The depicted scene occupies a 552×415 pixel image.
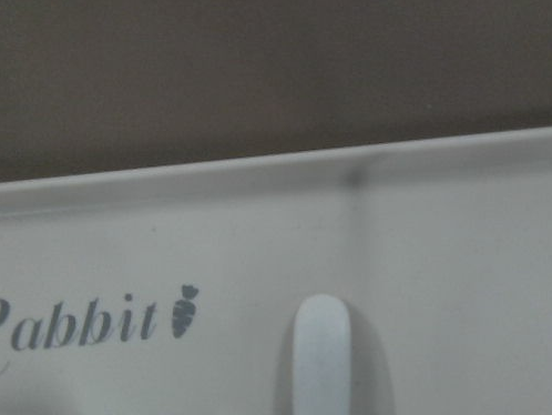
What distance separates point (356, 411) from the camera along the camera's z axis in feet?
0.516

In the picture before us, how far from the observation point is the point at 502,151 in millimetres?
153

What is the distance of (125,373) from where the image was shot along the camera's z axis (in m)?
0.164

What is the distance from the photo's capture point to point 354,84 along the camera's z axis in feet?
0.524

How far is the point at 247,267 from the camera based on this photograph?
16.1cm

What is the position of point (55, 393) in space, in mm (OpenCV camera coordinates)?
(-70, 59, 166)

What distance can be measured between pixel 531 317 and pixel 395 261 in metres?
0.045

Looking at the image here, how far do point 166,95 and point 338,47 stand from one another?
5.5 centimetres

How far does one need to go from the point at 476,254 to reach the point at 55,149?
0.443 ft

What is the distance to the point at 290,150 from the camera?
6.36 inches

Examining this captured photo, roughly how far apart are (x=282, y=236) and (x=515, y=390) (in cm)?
8.6

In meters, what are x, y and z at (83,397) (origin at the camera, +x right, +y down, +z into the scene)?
(-0.061, 0.060, 0.165)

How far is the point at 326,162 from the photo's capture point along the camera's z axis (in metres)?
0.155

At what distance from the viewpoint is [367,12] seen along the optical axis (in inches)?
6.27

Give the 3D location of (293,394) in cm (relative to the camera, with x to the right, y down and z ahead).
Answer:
(0.5, 5.8, 15.9)

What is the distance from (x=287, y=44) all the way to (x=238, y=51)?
0.60 inches

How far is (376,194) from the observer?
0.518 ft

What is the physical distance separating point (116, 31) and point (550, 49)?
0.134m
